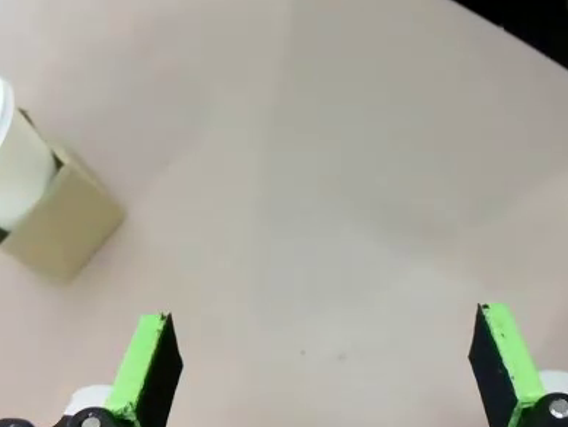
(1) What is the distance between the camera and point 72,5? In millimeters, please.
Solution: I'd say 573 mm.
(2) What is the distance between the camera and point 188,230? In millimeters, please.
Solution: I'd say 419 mm.
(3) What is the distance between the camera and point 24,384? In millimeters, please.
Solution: I'd say 393 mm.
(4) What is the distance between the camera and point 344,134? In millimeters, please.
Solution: I'd say 425 mm.
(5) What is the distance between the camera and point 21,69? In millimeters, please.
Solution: I'd say 545 mm.
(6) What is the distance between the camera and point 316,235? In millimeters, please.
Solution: I'd say 396 mm.
